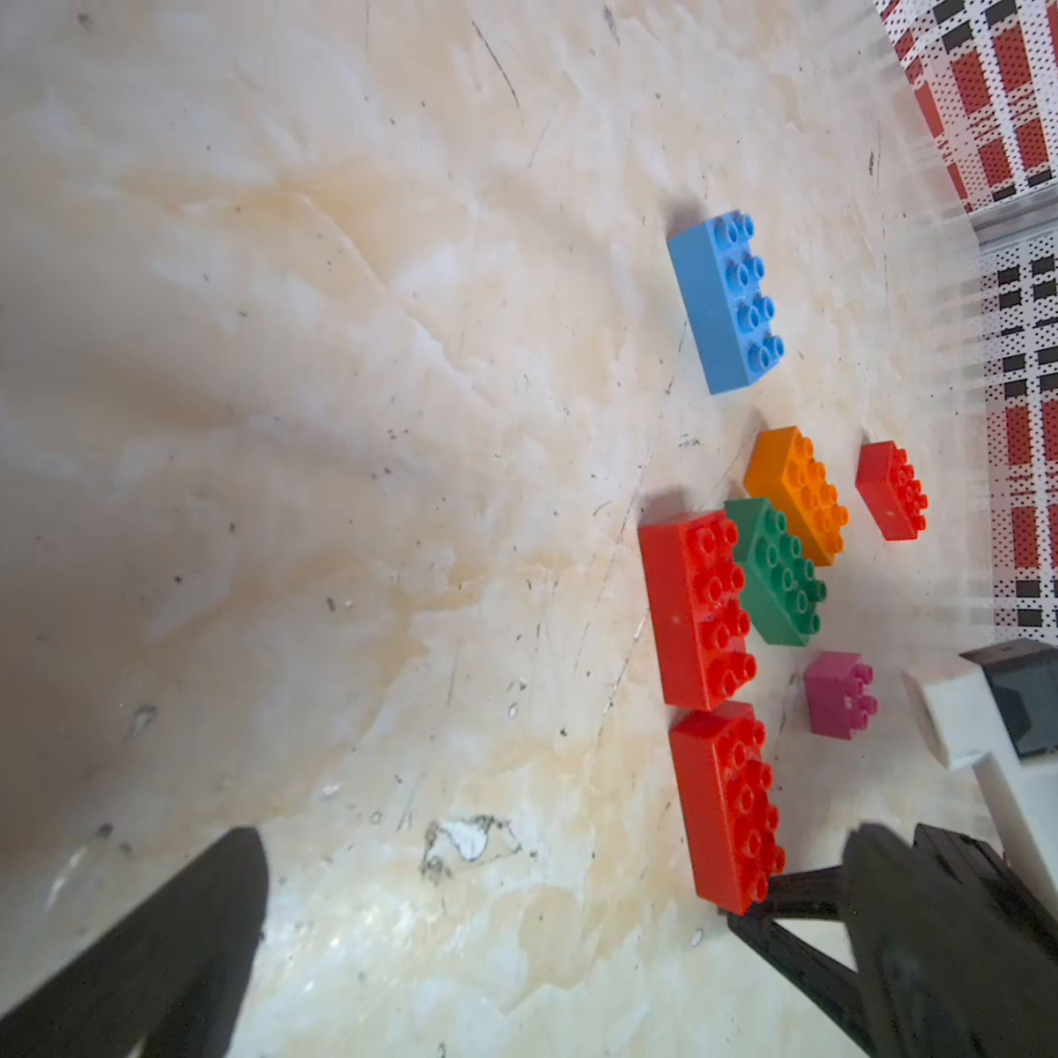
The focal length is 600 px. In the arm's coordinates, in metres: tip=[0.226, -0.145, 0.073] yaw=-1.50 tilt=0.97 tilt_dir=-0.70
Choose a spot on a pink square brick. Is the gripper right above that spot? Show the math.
Pink square brick: at (840, 703)
Going straight down, the gripper lands at: (363, 787)
Offset right in the picture ≈ 0.249 m
Offset up in the picture ≈ -0.001 m
Picture right, in the arm's axes = (cos(yaw), sin(yaw)) = (cos(-1.50), sin(-1.50)) = (0.071, -0.997)
Picture up, in the arm's axes = (-sin(yaw), cos(yaw)) = (0.997, 0.071)
Move = offset right × picture right + offset up × picture up = 0.249 × (0.071, -0.997) + (-0.001) × (0.997, 0.071) = (0.017, -0.248) m
Goal = tip + move = (0.226, -0.145) + (0.017, -0.248) = (0.243, -0.393) m
Length of the move = √(0.017² + (-0.248)²) = 0.249 m
Lined up (within 0.02 m)? 0.249 ≥ 0.02, so no
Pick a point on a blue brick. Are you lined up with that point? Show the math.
Blue brick: at (717, 273)
Going straight down, the gripper lands at: (363, 787)
Offset right in the picture ≈ 0.129 m
Offset up in the picture ≈ 0.164 m
Picture right, in the arm's axes = (cos(yaw), sin(yaw)) = (cos(-1.50), sin(-1.50)) = (0.071, -0.997)
Picture up, in the arm's axes = (-sin(yaw), cos(yaw)) = (0.997, 0.071)
Move = offset right × picture right + offset up × picture up = 0.129 × (0.071, -0.997) + 0.164 × (0.997, 0.071) = (0.173, -0.117) m
Goal = tip + move = (0.226, -0.145) + (0.173, -0.117) = (0.399, -0.262) m
Length of the move = √(0.173² + (-0.117)²) = 0.209 m
Lined up (within 0.02 m)? 0.209 ≥ 0.02, so no
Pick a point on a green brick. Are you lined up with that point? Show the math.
Green brick: at (782, 597)
Going straight down, the gripper lands at: (363, 787)
Offset right in the picture ≈ 0.180 m
Offset up in the picture ≈ 0.046 m
Picture right, in the arm's axes = (cos(yaw), sin(yaw)) = (cos(-1.50), sin(-1.50)) = (0.071, -0.997)
Picture up, in the arm's axes = (-sin(yaw), cos(yaw)) = (0.997, 0.071)
Move = offset right × picture right + offset up × picture up = 0.180 × (0.071, -0.997) + 0.046 × (0.997, 0.071) = (0.059, -0.176) m
Goal = tip + move = (0.226, -0.145) + (0.059, -0.176) = (0.285, -0.321) m
Length of the move = √(0.059² + (-0.176)²) = 0.186 m
Lined up (within 0.02 m)? 0.186 ≥ 0.02, so no
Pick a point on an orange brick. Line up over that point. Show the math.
Orange brick: at (787, 479)
Going straight down, the gripper lands at: (363, 787)
Offset right in the picture ≈ 0.186 m
Offset up in the picture ≈ 0.096 m
Picture right, in the arm's axes = (cos(yaw), sin(yaw)) = (cos(-1.50), sin(-1.50)) = (0.071, -0.997)
Picture up, in the arm's axes = (-sin(yaw), cos(yaw)) = (0.997, 0.071)
Move = offset right × picture right + offset up × picture up = 0.186 × (0.071, -0.997) + 0.096 × (0.997, 0.071) = (0.109, -0.179) m
Goal = tip + move = (0.226, -0.145) + (0.109, -0.179) = (0.335, -0.324) m
Length of the move = √(0.109² + (-0.179)²) = 0.210 m
Lined up to begin with (within 0.02 m)? 0.210 ≥ 0.02, so no
